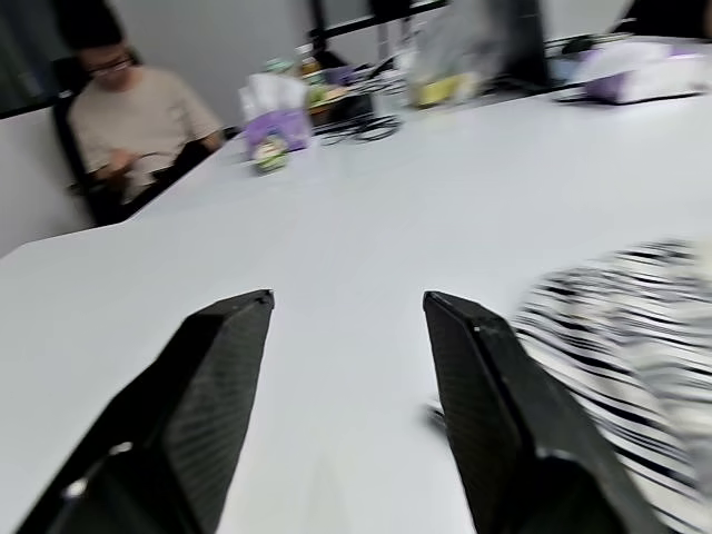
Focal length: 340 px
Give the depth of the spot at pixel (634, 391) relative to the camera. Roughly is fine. It's roughly 7in from the lens.
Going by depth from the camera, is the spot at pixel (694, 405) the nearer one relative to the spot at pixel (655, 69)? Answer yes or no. yes
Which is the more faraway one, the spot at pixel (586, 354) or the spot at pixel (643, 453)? The spot at pixel (586, 354) is the farther one.
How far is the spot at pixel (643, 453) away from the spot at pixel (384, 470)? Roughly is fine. ~5in
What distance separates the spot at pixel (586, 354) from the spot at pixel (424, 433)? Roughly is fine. They're about 4in apart.
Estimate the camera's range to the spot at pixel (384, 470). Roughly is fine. About 7in from the camera.
